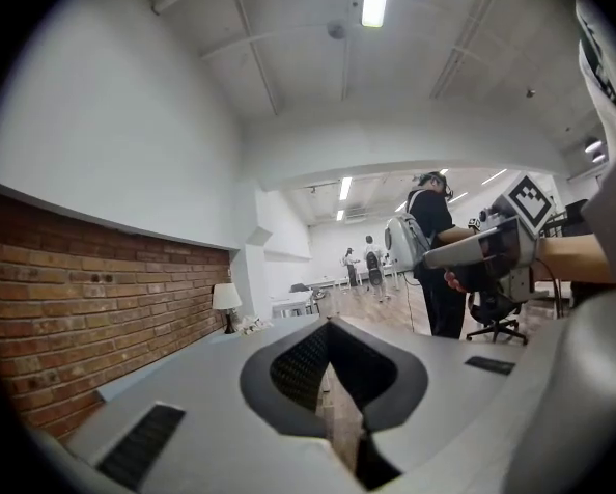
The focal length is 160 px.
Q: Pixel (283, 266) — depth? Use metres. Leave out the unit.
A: 3.22
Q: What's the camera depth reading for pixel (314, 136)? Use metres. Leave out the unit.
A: 1.55
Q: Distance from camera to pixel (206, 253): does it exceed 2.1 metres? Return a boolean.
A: False
